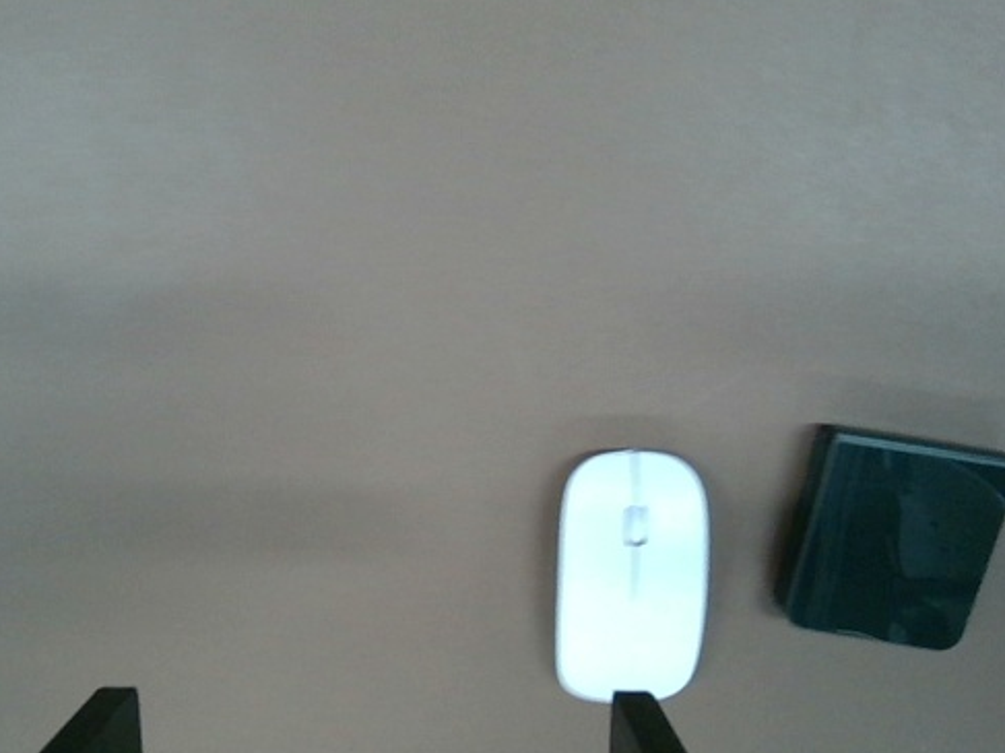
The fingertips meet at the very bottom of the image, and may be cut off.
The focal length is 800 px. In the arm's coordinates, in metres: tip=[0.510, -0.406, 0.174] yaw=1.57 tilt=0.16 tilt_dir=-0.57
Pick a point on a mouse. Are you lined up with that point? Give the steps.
Mouse: pixel (632, 572)
Where the gripper would land: (437, 485)
Offset right in the picture ≈ 0.078 m
Offset up in the picture ≈ -0.029 m
Picture right, in the arm's axes = (cos(yaw), sin(yaw)) = (cos(1.57), sin(1.57)) = (0.001, 1.000)
Picture up, in the arm's axes = (-sin(yaw), cos(yaw)) = (-1.000, 0.001)
Move = offset right × picture right + offset up × picture up = 0.078 × (0.001, 1.000) + (-0.029) × (-1.000, 0.001) = (0.029, 0.078) m
Goal = tip + move = (0.510, -0.406) + (0.029, 0.078) = (0.539, -0.328) m
Length of the move = √(0.029² + 0.078²) = 0.083 m
Lined up (within 0.02 m)? 0.083 ≥ 0.02, so no
